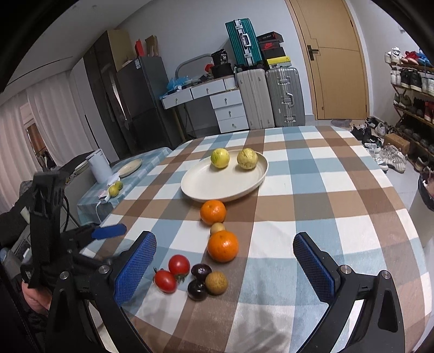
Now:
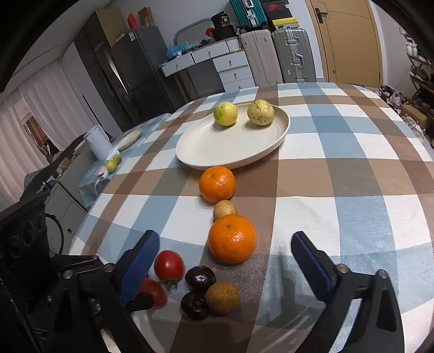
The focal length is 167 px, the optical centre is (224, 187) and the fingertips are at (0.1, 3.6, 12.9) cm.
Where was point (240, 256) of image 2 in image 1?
[228, 255]
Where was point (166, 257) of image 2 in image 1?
[177, 259]
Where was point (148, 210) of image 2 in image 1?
[158, 230]
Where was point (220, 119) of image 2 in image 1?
[216, 162]
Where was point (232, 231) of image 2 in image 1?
[224, 239]
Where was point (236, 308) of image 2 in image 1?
[225, 291]
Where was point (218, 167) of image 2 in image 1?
[214, 200]
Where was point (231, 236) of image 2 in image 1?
[223, 242]
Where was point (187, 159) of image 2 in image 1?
[191, 193]
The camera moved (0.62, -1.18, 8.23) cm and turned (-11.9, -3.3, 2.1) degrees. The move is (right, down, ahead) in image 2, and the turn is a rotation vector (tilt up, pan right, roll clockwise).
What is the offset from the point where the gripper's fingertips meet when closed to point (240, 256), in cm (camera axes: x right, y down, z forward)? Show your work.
Match in image 1: (228, 255)
Lens distortion: small
Without the rotation = (228, 255) rotated by (11.9, 3.3, -2.1) degrees = (239, 217)
Shift in y = 217 - 256 = -39 px
Pixels from centre = 217 - 187 = 30 px
Depth = (focal length * move down - pixels from centre * move ahead) / shift = (167 * (-1.18) - 30 * 8.23) / (-39) = (-197.06 - 246.9) / (-39) = -443.96 / (-39) = 11.4 cm
Right of the camera ≈ 1.1 cm
Down from the camera ≈ 5.0 cm
From the fingertips = (right, down, depth) - fingertips = (1.1, 5.0, 11.4) - (0.1, 3.6, 12.9) = (1.0, 1.4, -1.5) cm
Between the fingers? yes
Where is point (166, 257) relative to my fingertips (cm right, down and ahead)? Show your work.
Match in image 1: (177, 259)
Lens distortion: large, but it has little effect on this depth
Without the rotation = (177, 259) rotated by (11.9, 3.3, -2.1) degrees = (192, 221)
Shift in y = 221 - 257 = -36 px
Pixels from centre = 221 - 187 = 34 px
Depth = (focal length * move down - pixels from centre * move ahead) / shift = (167 * (-1.18) - 34 * 8.23) / (-36) = (-197.06 - 279.82) / (-36) = -476.88 / (-36) = 13.2 cm
Right of the camera ≈ -5.1 cm
Down from the camera ≈ 6.2 cm
From the fingertips = (right, down, depth) - fingertips = (-5.1, 6.2, 13.2) - (0.1, 3.6, 12.9) = (-5.2, 2.6, 0.3) cm
Between the fingers? no
